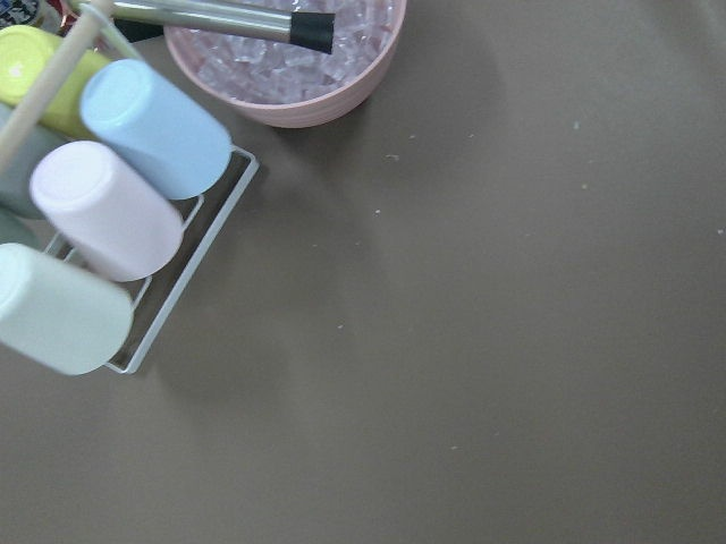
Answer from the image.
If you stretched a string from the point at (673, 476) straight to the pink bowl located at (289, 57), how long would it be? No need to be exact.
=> 476 millimetres.
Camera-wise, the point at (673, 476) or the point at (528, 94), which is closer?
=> The point at (673, 476).
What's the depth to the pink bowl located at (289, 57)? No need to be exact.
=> 490 millimetres.
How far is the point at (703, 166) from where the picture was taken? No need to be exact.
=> 452 millimetres.
